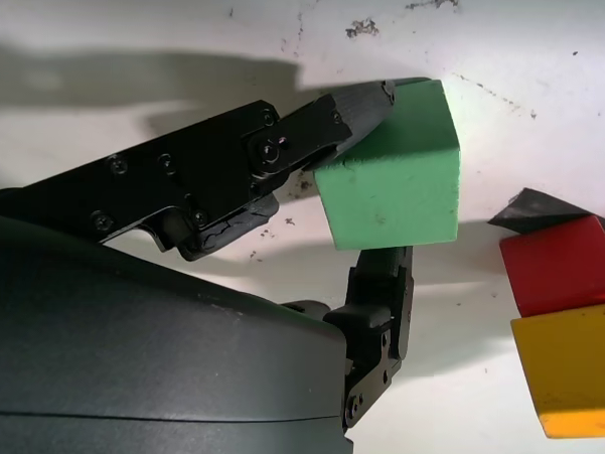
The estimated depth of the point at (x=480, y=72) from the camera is 148 millimetres.
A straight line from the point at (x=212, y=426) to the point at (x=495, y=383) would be 398 millimetres long.
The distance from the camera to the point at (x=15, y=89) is 169 millimetres.
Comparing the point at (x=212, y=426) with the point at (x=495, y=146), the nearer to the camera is the point at (x=212, y=426).
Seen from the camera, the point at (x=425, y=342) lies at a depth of 328 millimetres.
